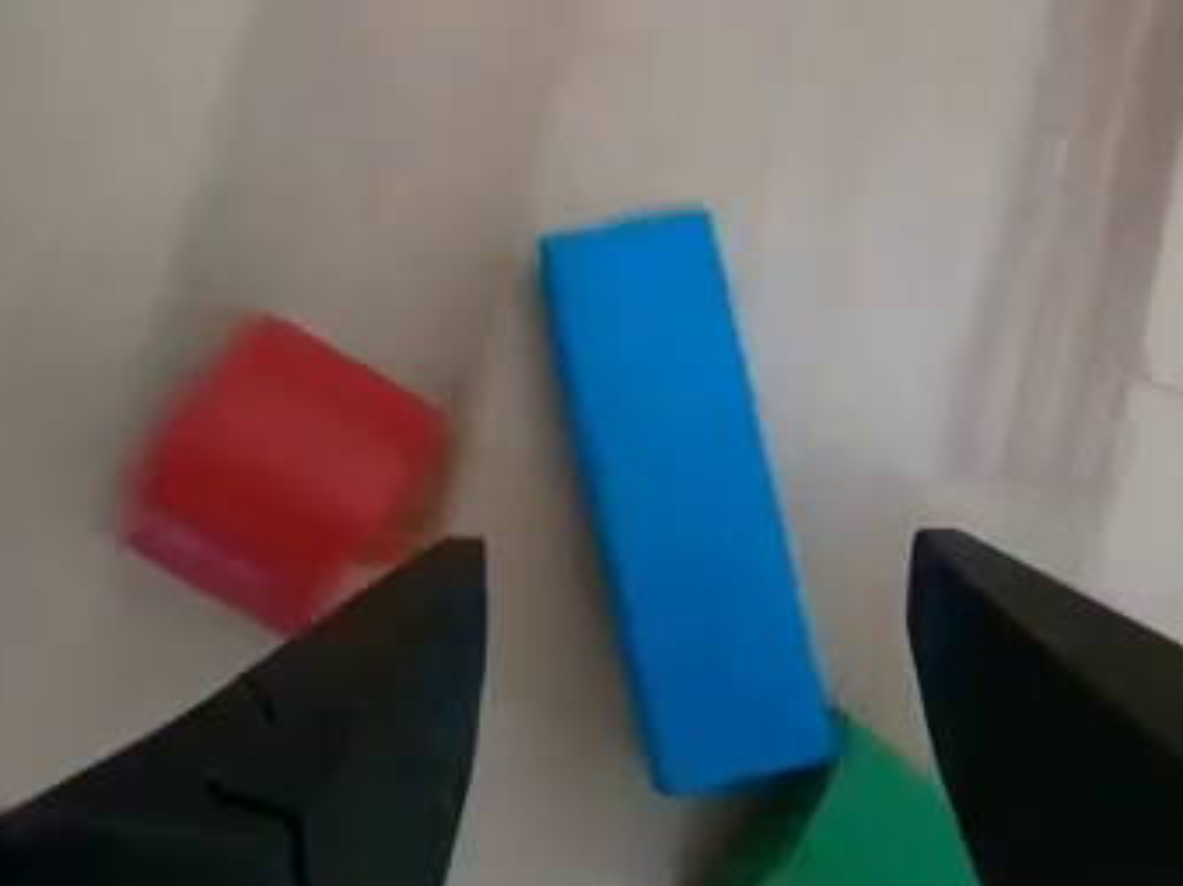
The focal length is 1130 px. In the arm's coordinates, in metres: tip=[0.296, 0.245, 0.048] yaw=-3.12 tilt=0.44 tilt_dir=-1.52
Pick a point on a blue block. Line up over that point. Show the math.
Blue block: at (726, 691)
Where the gripper would land: (683, 553)
Gap right in the picture ≈ 0.005 m
Gap up in the picture ≈ -0.017 m
Picture right, in the arm's axes = (cos(yaw), sin(yaw)) = (cos(-3.12), sin(-3.12)) = (-1.000, -0.022)
Picture up, in the arm's axes = (-sin(yaw), cos(yaw)) = (0.022, -1.000)
Move = gap right · picture right + gap up · picture up = 0.005 · (-1.000, -0.022) + (-0.017) · (0.022, -1.000) = (-0.005, 0.017) m
New position = tip + move = (0.296, 0.245) + (-0.005, 0.017) = (0.291, 0.262) m
Length of the move = √((-0.005)² + 0.017²) = 0.018 m
Already lined up (within 0.02 m)? 0.018 < 0.02, so yes
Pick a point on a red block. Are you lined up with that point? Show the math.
Red block: at (292, 460)
Where the gripper would land: (683, 553)
Gap right in the picture ≈ -0.048 m
Gap up in the picture ≈ 0.011 m
Picture right, in the arm's axes = (cos(yaw), sin(yaw)) = (cos(-3.12), sin(-3.12)) = (-1.000, -0.022)
Picture up, in the arm's axes = (-sin(yaw), cos(yaw)) = (0.022, -1.000)
Move = gap right · picture right + gap up · picture up = -0.048 · (-1.000, -0.022) + 0.011 · (0.022, -1.000) = (0.048, -0.010) m
New position = tip + move = (0.296, 0.245) + (0.048, -0.010) = (0.344, 0.235) m
Length of the move = √(0.048² + (-0.010)²) = 0.049 m
Lined up (within 0.02 m)? 0.049 ≥ 0.02, so no
